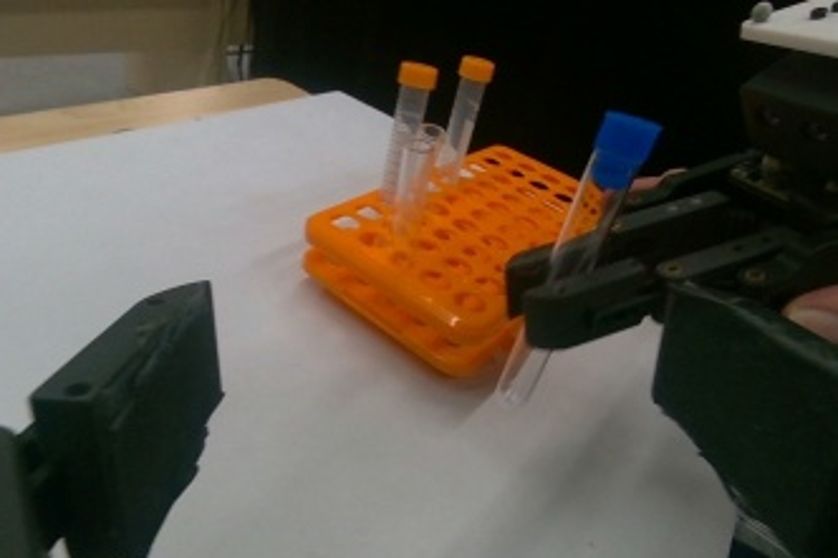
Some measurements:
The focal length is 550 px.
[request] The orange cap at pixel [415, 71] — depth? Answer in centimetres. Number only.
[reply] 31.0
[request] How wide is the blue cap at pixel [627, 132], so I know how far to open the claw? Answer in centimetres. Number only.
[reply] 1.5
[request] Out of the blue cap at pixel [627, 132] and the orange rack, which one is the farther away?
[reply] orange rack
